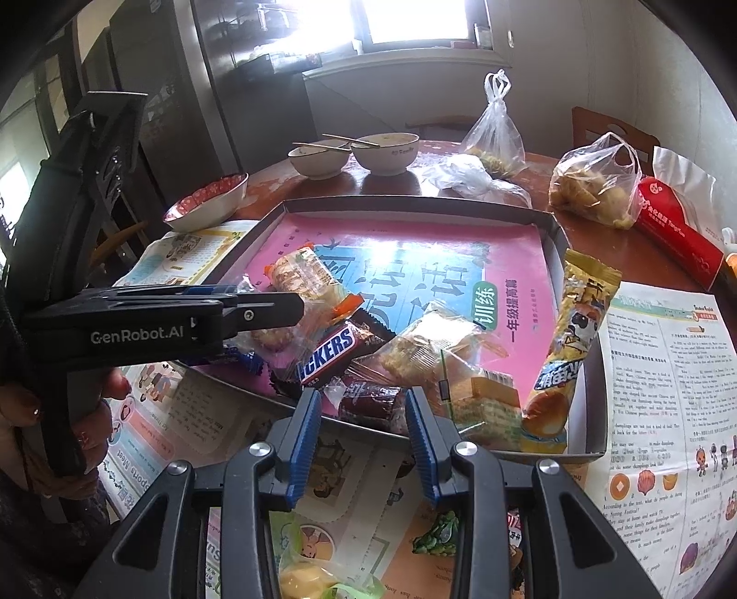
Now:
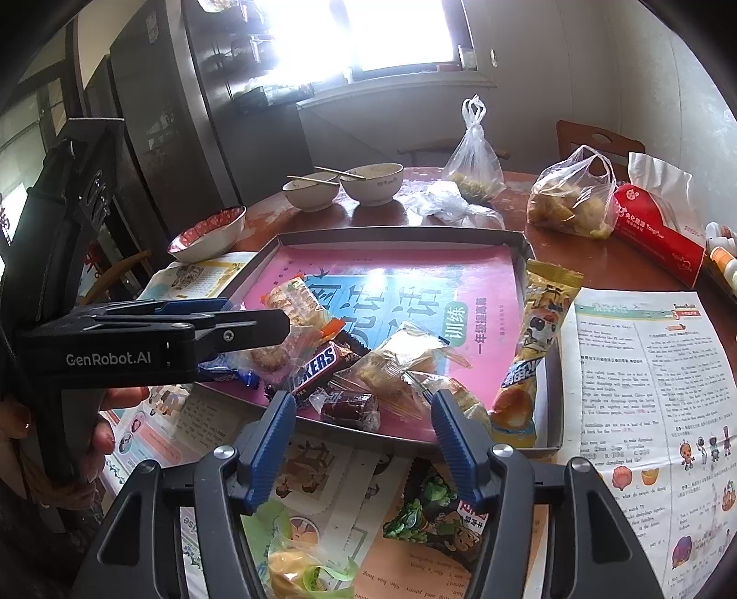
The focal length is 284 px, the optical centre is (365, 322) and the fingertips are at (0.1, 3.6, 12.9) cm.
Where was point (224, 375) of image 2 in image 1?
[222, 357]
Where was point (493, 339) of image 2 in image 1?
[526, 326]
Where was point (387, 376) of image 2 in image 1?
[419, 366]
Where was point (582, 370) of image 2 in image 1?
[613, 366]
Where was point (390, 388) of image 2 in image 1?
[423, 380]
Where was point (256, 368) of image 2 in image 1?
[258, 348]
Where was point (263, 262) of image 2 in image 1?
[266, 230]
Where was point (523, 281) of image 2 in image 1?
[555, 266]
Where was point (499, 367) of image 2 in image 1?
[534, 361]
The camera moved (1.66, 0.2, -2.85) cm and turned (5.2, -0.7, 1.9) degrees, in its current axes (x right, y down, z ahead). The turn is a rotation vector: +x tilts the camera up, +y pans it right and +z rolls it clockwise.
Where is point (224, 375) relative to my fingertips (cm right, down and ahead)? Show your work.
In image 1: (222, 357)
Lens distortion: too large to triangulate
Depth: about 20.2 cm
Right of the camera: about -11.2 cm
Down from the camera: about 4.2 cm
From the fingertips = (right, down, depth) - fingertips = (-11.2, 4.2, 20.2) - (0.1, 3.6, 12.9) = (-11.3, 0.6, 7.3) cm
Would closing now pinch that exact spot? no
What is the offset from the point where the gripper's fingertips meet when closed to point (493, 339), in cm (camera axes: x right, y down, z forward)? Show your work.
In image 1: (526, 326)
Lens distortion: too large to triangulate
Depth: about 20.1 cm
Right of the camera: about 9.8 cm
Down from the camera: about 1.3 cm
From the fingertips = (right, down, depth) - fingertips = (9.8, 1.3, 20.1) - (0.1, 3.6, 12.9) = (9.7, -2.3, 7.2) cm
Would closing now pinch that exact spot? no
